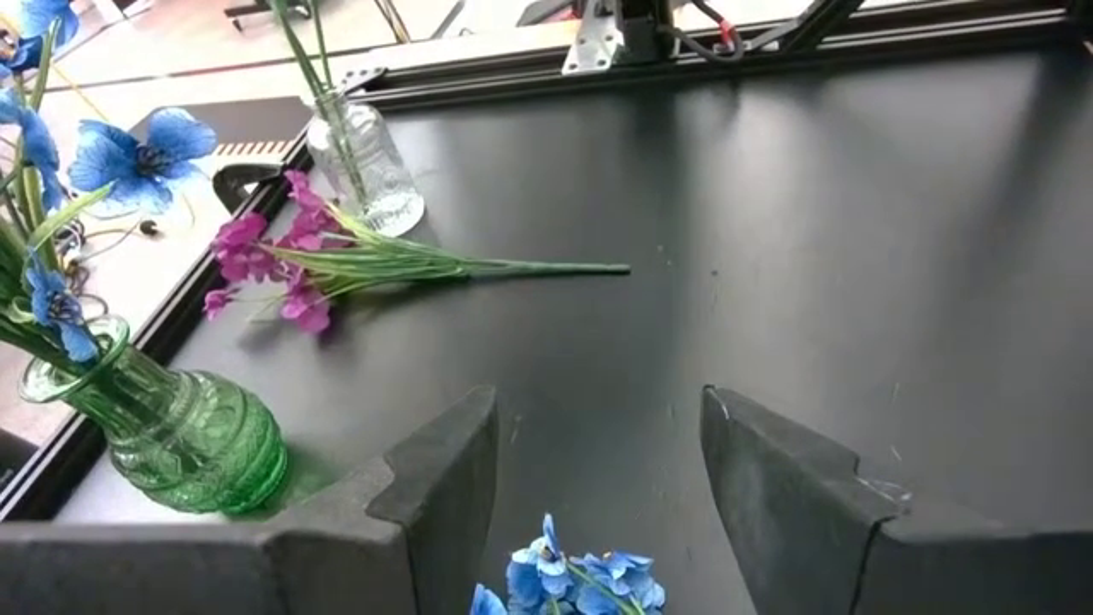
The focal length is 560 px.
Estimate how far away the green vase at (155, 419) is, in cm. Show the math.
Real span ≈ 12.5 cm
Edge pixels: (80, 378), (277, 488)
Span in the image = √((277 - 80)² + (488 - 378)²) = 226 px
Distance from the camera = focal length × real span / span in the image = 560 × 12.5 / 226 = 31.0 cm
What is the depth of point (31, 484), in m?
0.37
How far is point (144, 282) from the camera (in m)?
2.05
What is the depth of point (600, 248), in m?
0.42
